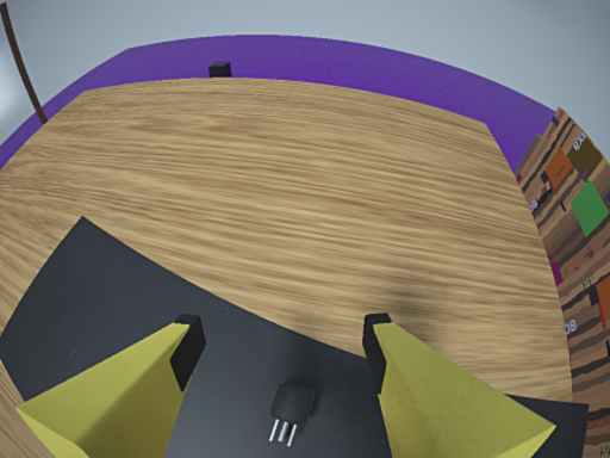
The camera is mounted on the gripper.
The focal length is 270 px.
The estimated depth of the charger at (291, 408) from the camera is 152 mm.
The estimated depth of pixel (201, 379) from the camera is 184 mm.
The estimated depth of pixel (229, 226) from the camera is 280 mm.
